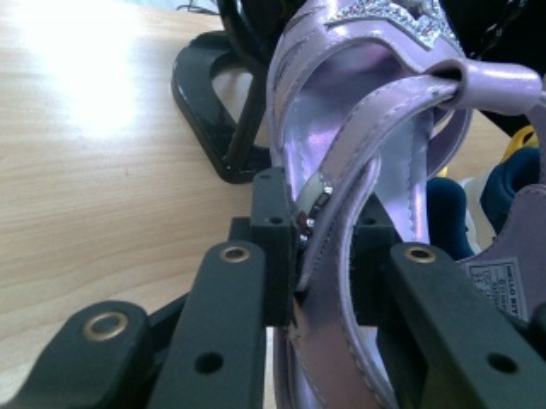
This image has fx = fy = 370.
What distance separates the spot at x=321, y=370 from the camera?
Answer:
8.2 centimetres
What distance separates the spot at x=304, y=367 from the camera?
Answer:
8.6 centimetres
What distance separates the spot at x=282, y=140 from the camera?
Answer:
12.2 centimetres
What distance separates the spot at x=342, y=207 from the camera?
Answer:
8.4 centimetres
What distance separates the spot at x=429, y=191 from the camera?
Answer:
21.8 centimetres
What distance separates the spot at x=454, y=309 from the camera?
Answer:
6.0 centimetres
